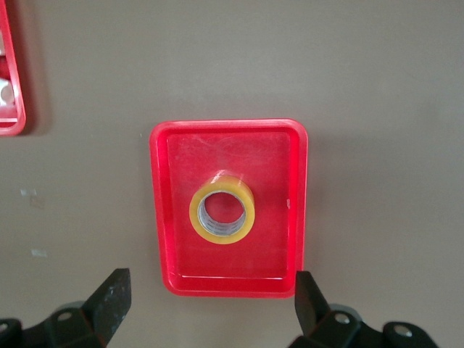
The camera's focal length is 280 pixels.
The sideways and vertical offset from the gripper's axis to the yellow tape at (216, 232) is 1.7cm left and 7.9cm down.
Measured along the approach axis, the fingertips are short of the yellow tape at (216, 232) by 32.5cm.
